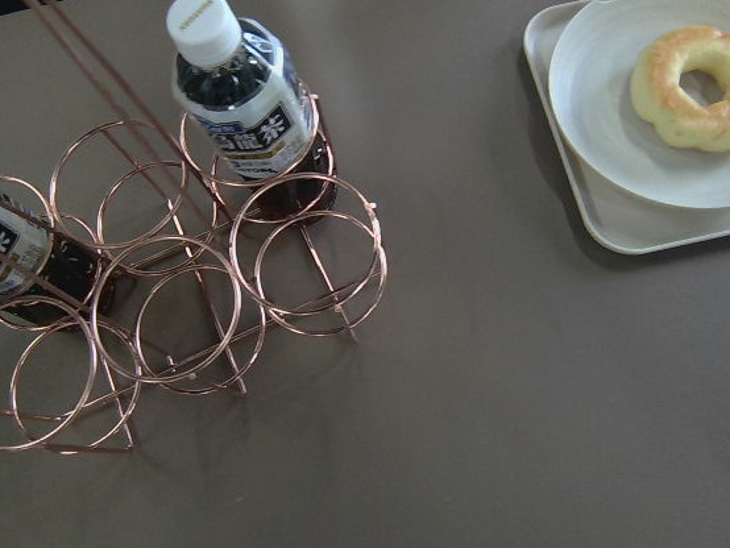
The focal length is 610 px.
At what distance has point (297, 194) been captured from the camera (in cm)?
41.6

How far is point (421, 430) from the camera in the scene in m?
0.423

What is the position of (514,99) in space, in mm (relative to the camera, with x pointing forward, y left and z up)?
(492, -120, 140)

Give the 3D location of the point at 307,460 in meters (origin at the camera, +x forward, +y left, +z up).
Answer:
(0.423, 0.040, -0.129)

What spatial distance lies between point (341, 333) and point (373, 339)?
0.024 meters

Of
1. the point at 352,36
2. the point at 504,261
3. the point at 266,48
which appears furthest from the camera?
the point at 352,36

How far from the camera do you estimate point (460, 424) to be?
1.384ft

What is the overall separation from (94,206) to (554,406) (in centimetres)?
38.6

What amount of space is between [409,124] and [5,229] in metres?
0.297

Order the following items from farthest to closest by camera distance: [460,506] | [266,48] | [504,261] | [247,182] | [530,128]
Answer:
[530,128] → [504,261] → [460,506] → [247,182] → [266,48]

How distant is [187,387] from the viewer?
0.446 meters

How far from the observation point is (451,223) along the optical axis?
0.466m

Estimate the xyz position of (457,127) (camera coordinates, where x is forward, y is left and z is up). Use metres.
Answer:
(0.489, -0.074, 0.117)

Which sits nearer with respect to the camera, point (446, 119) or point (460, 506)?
point (460, 506)

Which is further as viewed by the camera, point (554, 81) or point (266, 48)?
point (554, 81)

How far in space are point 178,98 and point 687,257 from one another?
1.183 feet

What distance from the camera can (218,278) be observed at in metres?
0.470

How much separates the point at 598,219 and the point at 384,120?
0.183m

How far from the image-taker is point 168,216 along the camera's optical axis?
1.578 ft

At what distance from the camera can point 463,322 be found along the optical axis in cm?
44.3

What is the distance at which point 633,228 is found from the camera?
449mm

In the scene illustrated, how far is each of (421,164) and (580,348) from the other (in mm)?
183

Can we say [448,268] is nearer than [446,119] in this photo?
Yes
